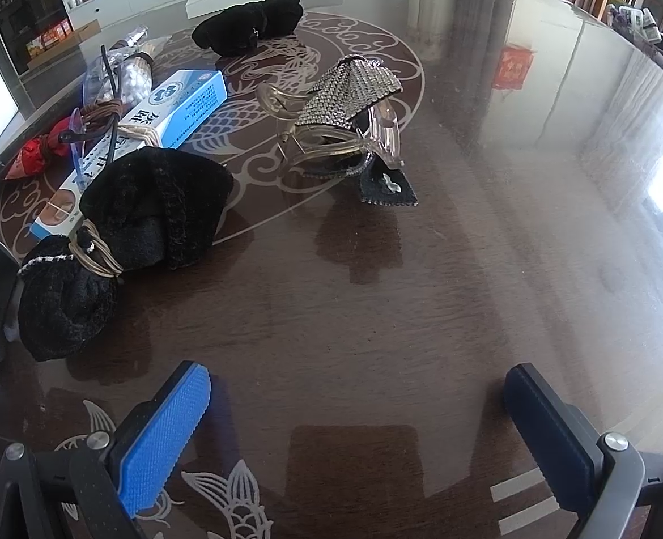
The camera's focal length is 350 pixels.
**Question:** Of the two, the surface at (396, 465) and the surface at (181, 80), which is closest to the camera?
A. the surface at (181, 80)
B. the surface at (396, 465)
**Answer:** B

**Question:** At what distance from the camera does the surface at (641, 287) appear?
A. 122 millimeters
B. 57 millimeters
**Answer:** A

**Question:** What distance separates the surface at (80, 430) from the camera?
A. 71 millimeters
B. 106 millimeters
**Answer:** B

**Question:** What's the z-distance of the surface at (494, 261) from the camera?
A. 85 millimeters
B. 135 millimeters
**Answer:** B

**Question:** What's the length of the vector from the surface at (250, 93) to the surface at (181, 80)?
A. 75 millimeters
B. 49 millimeters
**Answer:** B

**Question:** What's the straight distance from the surface at (463, 281) over to the surface at (494, 261)? Roughly is fine.
**Answer:** 18 millimeters

